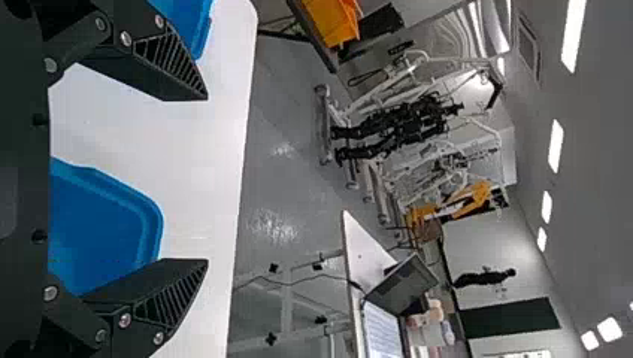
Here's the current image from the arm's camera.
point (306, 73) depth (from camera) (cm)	374
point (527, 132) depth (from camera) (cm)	592
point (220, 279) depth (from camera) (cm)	45
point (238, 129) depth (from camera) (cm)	61
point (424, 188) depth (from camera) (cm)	526
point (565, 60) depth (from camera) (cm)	361
